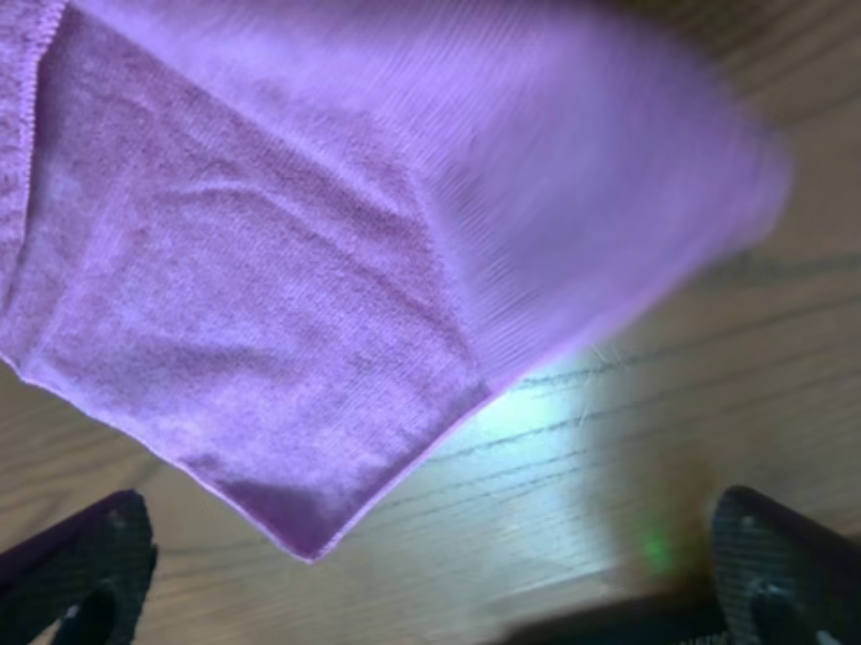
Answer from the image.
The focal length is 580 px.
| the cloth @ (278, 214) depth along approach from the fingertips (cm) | 15 |
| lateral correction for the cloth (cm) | left by 6 |
